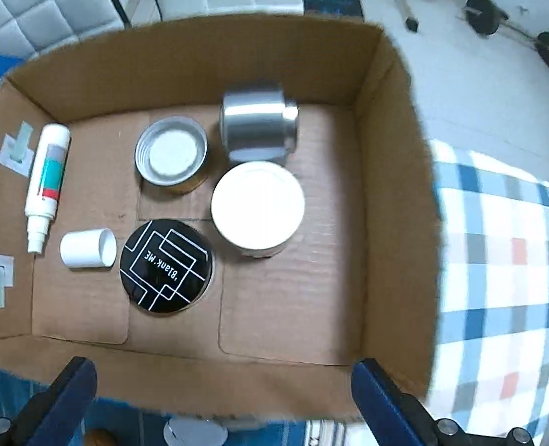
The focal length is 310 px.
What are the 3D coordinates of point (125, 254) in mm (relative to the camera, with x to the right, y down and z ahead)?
(-119, 23, 225)

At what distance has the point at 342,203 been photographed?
255 mm

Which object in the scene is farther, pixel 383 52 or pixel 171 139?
pixel 171 139

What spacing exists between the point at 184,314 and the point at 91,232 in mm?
104

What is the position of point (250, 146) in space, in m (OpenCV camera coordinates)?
(-0.015, -0.053, 0.209)

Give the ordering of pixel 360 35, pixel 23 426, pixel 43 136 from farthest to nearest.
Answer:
pixel 43 136 > pixel 360 35 > pixel 23 426

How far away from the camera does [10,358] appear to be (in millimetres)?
140

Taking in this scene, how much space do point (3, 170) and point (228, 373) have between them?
261 mm

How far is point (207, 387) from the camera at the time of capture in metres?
0.162

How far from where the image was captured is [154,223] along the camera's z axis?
0.230 meters

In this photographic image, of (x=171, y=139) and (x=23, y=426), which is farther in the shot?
(x=171, y=139)

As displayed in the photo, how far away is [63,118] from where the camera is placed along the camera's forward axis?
256 mm

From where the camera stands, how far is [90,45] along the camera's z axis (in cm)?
18.1

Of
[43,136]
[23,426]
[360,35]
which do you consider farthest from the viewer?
[43,136]

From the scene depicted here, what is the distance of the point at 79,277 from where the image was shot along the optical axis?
0.758 ft

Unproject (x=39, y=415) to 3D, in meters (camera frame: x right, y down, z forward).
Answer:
(-0.060, 0.048, 0.050)

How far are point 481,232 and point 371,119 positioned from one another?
15.5 cm

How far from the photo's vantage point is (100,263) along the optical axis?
0.726ft

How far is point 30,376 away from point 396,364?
0.763ft

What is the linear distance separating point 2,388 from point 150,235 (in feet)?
0.848

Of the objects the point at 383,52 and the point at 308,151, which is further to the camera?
the point at 308,151

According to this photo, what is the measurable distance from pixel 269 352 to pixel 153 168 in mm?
176

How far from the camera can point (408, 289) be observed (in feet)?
0.587
